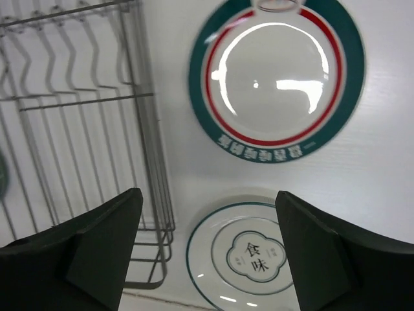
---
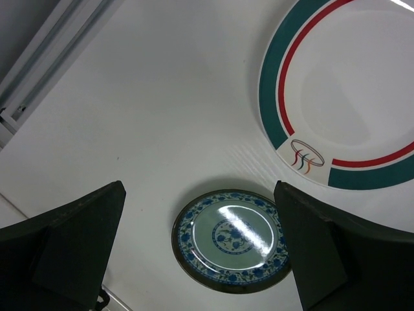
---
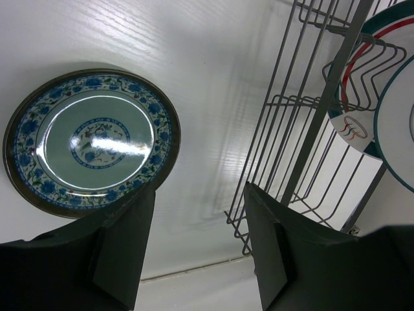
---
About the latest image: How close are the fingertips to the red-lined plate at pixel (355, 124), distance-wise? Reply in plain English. Distance from the fingertips to the red-lined plate at pixel (355, 124): 12.2 in.
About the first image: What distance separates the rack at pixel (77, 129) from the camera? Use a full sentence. The z-distance from the camera to the rack at pixel (77, 129) is 14.8 in.
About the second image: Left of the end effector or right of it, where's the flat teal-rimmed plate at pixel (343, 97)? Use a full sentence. In the photo, the flat teal-rimmed plate at pixel (343, 97) is found to the right of the gripper.
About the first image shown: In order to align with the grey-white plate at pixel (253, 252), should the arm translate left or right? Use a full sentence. Horizontally, the grey-white plate at pixel (253, 252) is offset from the gripper to the right.
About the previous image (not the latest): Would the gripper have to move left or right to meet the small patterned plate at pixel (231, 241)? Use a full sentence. With the gripper as reference, the small patterned plate at pixel (231, 241) sits to the right.
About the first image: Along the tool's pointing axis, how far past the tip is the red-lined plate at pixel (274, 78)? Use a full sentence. The red-lined plate at pixel (274, 78) lies ahead of the gripper tips, along the gripper axis, by 7.4 in.
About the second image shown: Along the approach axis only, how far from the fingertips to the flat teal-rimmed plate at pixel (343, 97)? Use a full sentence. Looking down the gripper's axis, the fingertips are behind the flat teal-rimmed plate at pixel (343, 97) by 4.5 in.
